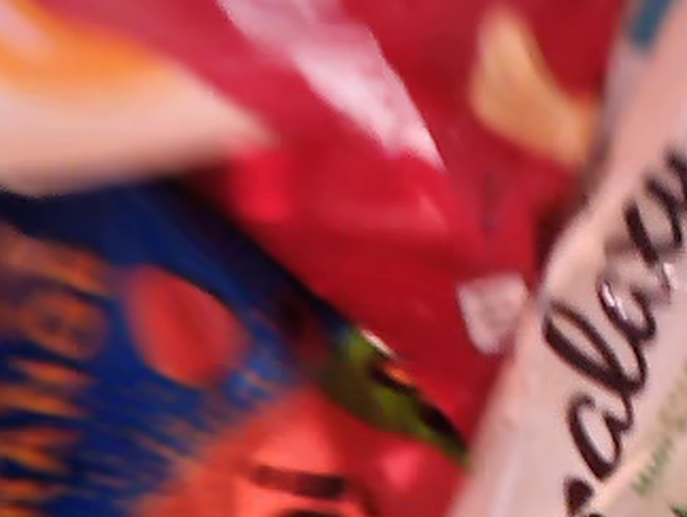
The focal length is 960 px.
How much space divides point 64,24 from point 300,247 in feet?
0.158

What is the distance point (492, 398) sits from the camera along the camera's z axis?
14.6 centimetres

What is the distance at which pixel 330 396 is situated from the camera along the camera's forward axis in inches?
5.93

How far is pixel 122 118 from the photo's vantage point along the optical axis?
11.2 cm

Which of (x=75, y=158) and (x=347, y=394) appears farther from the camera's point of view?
(x=347, y=394)

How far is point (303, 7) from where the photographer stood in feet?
0.409

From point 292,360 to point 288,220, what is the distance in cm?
2.3

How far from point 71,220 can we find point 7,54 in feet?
0.100

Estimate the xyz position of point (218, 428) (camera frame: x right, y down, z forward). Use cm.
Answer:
(-1.8, 2.5, 14.0)

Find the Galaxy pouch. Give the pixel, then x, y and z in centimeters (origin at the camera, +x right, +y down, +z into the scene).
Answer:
(668, 352), at (5.2, 1.5, 15.2)

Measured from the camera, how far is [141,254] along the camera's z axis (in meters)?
0.137

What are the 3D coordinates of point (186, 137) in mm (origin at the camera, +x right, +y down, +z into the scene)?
(-19, -14, 117)

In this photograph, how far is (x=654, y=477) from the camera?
15.0cm

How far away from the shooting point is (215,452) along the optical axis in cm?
14.0

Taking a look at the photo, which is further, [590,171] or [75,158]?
[590,171]

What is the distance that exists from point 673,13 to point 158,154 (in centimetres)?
10.4

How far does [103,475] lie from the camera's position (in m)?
0.133
